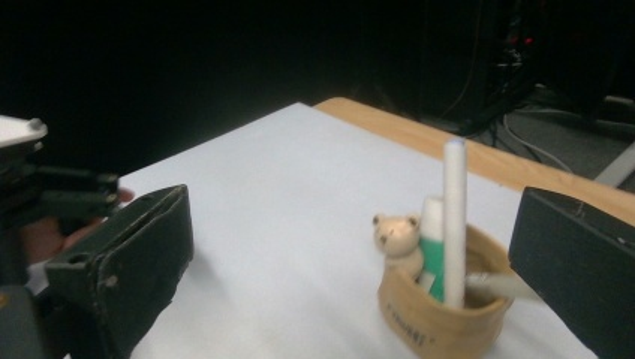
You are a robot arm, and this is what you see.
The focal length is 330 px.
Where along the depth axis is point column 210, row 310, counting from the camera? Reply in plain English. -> Looking through the camera, point column 210, row 310 is about 28.4 cm away.
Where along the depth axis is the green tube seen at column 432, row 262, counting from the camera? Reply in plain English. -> Looking through the camera, the green tube seen at column 432, row 262 is about 20.7 cm away.
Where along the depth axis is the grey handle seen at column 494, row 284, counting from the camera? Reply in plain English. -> Looking through the camera, the grey handle seen at column 494, row 284 is about 17.6 cm away.
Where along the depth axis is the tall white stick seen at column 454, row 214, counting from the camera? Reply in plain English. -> Looking through the camera, the tall white stick seen at column 454, row 214 is about 18.5 cm away.
